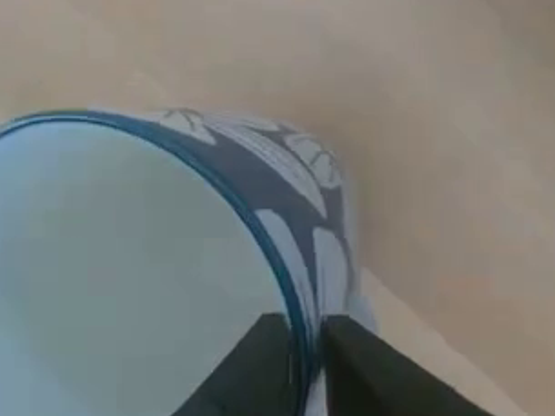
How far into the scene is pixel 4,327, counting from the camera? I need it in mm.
121 mm.
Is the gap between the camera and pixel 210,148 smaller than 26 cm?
Yes.
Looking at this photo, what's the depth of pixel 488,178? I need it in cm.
20.5 cm.
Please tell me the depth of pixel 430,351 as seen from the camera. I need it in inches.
8.5 in.
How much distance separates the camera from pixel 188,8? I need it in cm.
20.4 cm.
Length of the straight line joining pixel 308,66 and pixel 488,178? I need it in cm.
7.2 cm.
